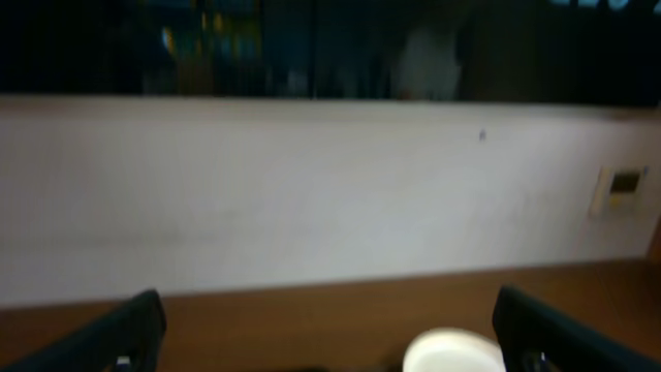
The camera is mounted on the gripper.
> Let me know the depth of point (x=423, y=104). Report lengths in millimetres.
Approximately 667 mm
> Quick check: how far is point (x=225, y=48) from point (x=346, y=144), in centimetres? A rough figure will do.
Approximately 27 cm
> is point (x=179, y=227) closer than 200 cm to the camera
Yes
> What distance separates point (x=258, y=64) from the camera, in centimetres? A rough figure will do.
Approximately 58 cm
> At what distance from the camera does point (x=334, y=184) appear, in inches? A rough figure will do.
Approximately 27 in
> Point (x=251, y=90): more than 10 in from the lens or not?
Yes
